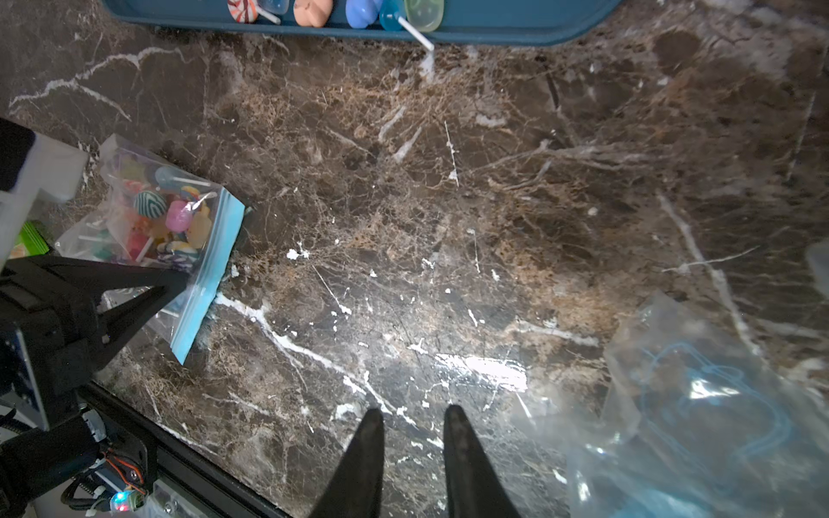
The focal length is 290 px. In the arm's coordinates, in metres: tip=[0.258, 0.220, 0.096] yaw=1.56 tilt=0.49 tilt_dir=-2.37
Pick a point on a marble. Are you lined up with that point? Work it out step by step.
Marble: pixel (476, 193)
Spot straight below the gripper: (465, 329)
Offset right in the image ≈ 0.004 m
Offset up in the image ≈ 0.076 m
Image right, in the arm's axes = (cos(yaw), sin(yaw)) = (cos(1.56), sin(1.56)) = (0.011, 1.000)
Image up, in the arm's axes = (-sin(yaw), cos(yaw)) = (-1.000, 0.011)
Move = offset right · image right + offset up · image up = 0.004 · (0.011, 1.000) + 0.076 · (-1.000, 0.011) = (-0.076, 0.005) m
Target = tip + move = (0.258, 0.220) + (-0.076, 0.005) = (0.182, 0.225) m
Distance to move = √((-0.076)² + 0.005²) = 0.076 m
Lined up (within 0.02 m)? 0.076 ≥ 0.02, so no
